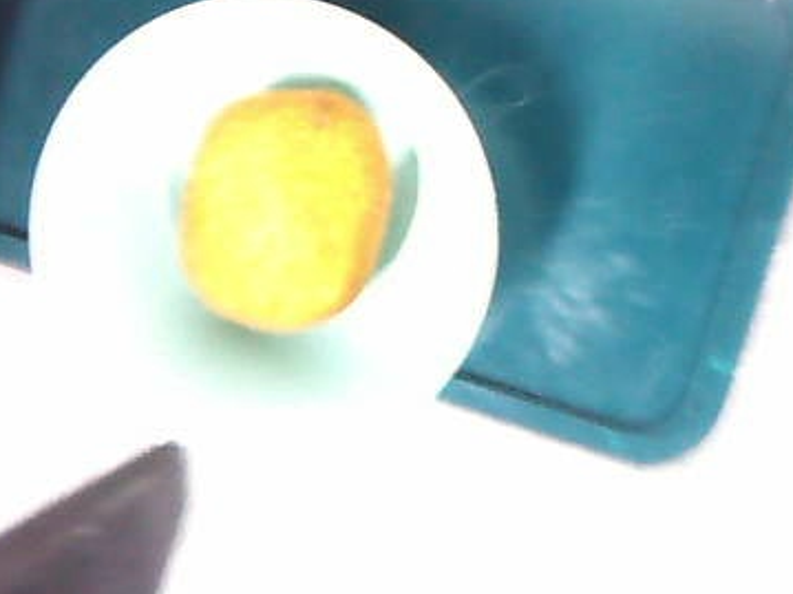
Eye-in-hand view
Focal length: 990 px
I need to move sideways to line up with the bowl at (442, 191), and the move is 23 mm left.
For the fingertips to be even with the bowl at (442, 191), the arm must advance 159 mm.
